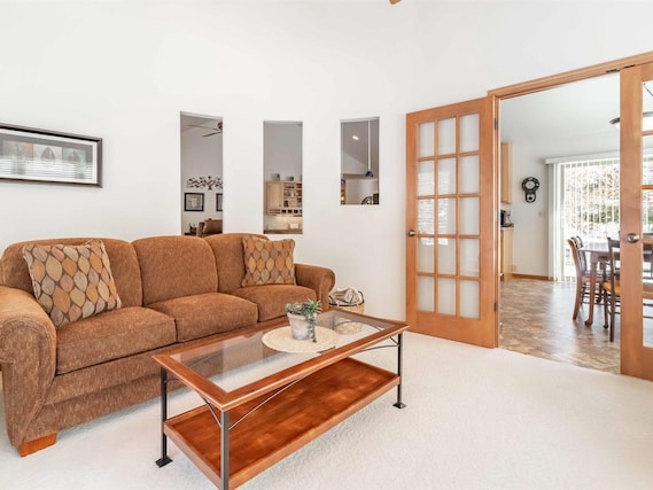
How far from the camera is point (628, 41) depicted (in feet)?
8.08

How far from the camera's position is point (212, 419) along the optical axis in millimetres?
1593

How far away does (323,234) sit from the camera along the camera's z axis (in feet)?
13.0

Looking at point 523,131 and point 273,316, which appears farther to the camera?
point 523,131

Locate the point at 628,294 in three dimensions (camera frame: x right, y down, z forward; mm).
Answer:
(2060, 337, 2500)

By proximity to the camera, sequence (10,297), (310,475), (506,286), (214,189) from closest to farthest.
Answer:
(310,475) → (10,297) → (506,286) → (214,189)

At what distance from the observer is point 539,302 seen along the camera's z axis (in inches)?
191

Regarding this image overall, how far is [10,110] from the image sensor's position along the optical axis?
2.55 m

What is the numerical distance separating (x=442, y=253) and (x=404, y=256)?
0.40 meters

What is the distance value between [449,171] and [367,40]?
5.41 feet

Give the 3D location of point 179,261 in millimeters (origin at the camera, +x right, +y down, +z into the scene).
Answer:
(-1144, 125, 2794)

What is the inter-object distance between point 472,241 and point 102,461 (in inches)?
117

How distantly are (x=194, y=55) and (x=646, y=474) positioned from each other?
166 inches

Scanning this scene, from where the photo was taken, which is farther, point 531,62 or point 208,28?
point 208,28

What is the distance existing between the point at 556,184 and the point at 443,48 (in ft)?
14.3

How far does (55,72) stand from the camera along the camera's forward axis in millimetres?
2724

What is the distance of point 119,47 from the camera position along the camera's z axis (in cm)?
302

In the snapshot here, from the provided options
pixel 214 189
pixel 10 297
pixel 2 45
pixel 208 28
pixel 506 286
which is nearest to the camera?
pixel 10 297

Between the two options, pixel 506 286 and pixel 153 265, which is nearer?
pixel 153 265

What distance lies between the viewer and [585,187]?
248 inches

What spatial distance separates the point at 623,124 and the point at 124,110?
381 centimetres

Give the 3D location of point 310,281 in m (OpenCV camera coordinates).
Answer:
(-0.14, 0.32, 3.18)

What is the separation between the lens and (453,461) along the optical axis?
1579 millimetres
